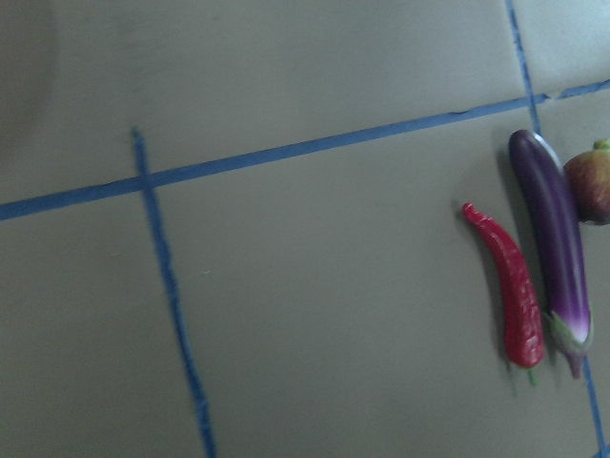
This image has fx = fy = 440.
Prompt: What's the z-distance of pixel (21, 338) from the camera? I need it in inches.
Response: About 11.1 in

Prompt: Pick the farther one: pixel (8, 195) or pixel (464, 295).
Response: Pixel (464, 295)

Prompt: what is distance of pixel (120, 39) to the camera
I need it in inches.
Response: About 12.3 in

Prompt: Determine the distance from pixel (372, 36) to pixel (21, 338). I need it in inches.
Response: About 14.2 in

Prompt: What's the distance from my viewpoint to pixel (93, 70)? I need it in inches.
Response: About 12.0 in

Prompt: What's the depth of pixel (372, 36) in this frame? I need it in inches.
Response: About 15.6 in

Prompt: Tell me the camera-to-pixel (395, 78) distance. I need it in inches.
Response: About 15.9 in

